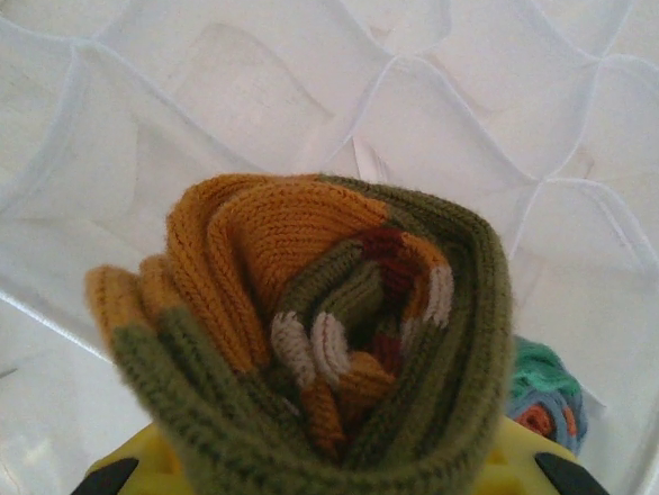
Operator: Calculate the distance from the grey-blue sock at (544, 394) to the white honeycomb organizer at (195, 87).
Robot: ~21.4 cm
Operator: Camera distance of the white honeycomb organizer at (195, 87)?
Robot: ~22.7 cm
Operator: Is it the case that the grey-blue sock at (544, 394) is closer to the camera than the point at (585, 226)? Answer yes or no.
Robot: Yes
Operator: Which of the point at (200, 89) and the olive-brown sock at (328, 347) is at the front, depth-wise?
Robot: The olive-brown sock at (328, 347)
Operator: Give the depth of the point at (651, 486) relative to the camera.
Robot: ~28.8 cm
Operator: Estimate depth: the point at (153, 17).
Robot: ~21.9 cm
